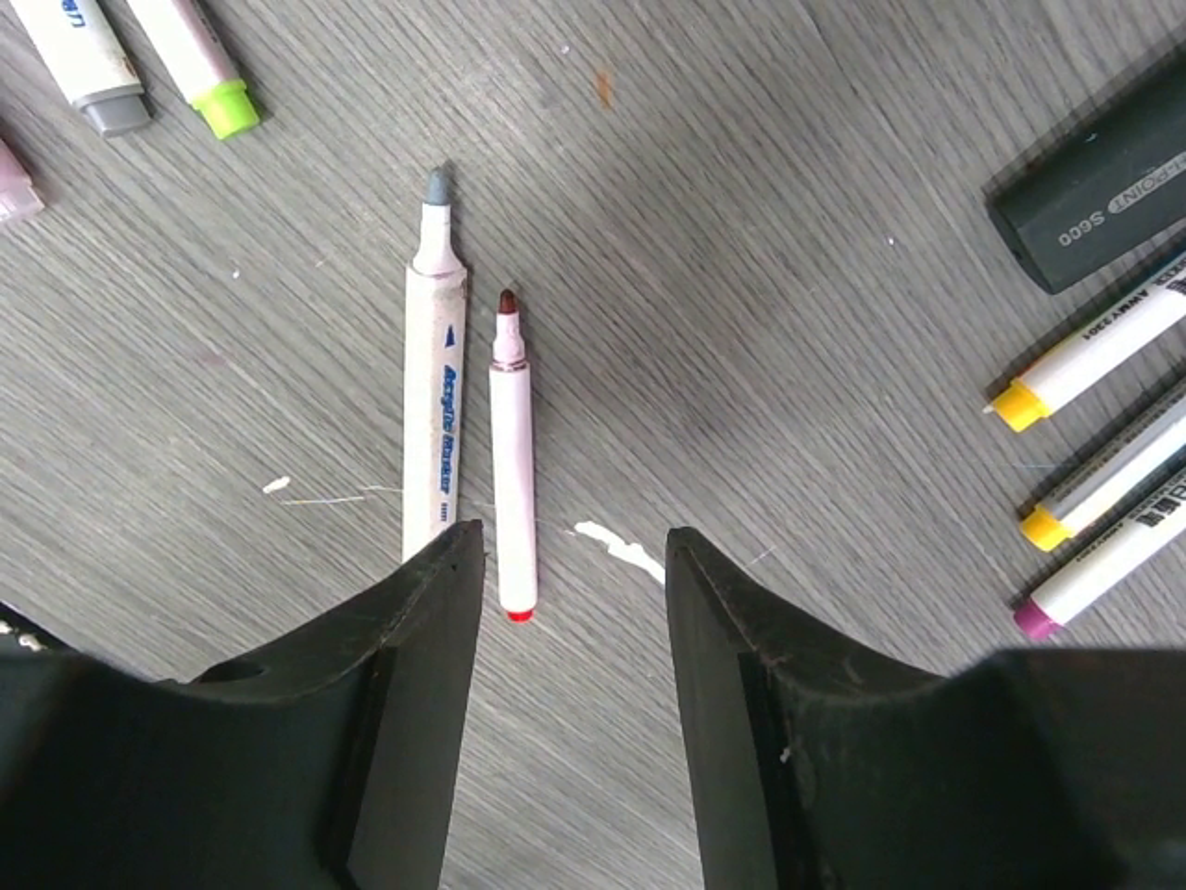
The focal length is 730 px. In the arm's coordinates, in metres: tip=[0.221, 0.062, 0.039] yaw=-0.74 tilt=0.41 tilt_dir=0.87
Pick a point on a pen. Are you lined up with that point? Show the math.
Pen: at (512, 445)
Going straight down, the gripper lands at: (576, 468)
Offset right in the picture ≈ -0.015 m
Offset up in the picture ≈ 0.009 m
Picture right, in the arm's axes = (cos(yaw), sin(yaw)) = (cos(-0.74), sin(-0.74)) = (0.738, -0.674)
Picture up, in the arm's axes = (-sin(yaw), cos(yaw)) = (0.674, 0.738)
Move = offset right * picture right + offset up * picture up = -0.015 * (0.738, -0.674) + 0.009 * (0.674, 0.738) = (-0.005, 0.017) m
Target = tip + move = (0.221, 0.062) + (-0.005, 0.017) = (0.216, 0.079) m
Length of the move = sqrt((-0.005)^2 + 0.017^2) = 0.018 m
Lined up (within 0.02 m)? 0.018 < 0.02, so yes
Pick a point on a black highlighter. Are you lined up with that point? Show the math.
Black highlighter: at (1109, 190)
Going straight down, the gripper lands at: (576, 468)
Offset right in the picture ≈ 0.098 m
Offset up in the picture ≈ 0.066 m
Picture right, in the arm's axes = (cos(yaw), sin(yaw)) = (cos(-0.74), sin(-0.74)) = (0.738, -0.674)
Picture up, in the arm's axes = (-sin(yaw), cos(yaw)) = (0.674, 0.738)
Move = offset right * picture right + offset up * picture up = 0.098 * (0.738, -0.674) + 0.066 * (0.674, 0.738) = (0.117, -0.017) m
Target = tip + move = (0.221, 0.062) + (0.117, -0.017) = (0.338, 0.045) m
Length of the move = sqrt(0.117^2 + (-0.017)^2) = 0.118 m
Lined up (within 0.02 m)? 0.118 >= 0.02, so no
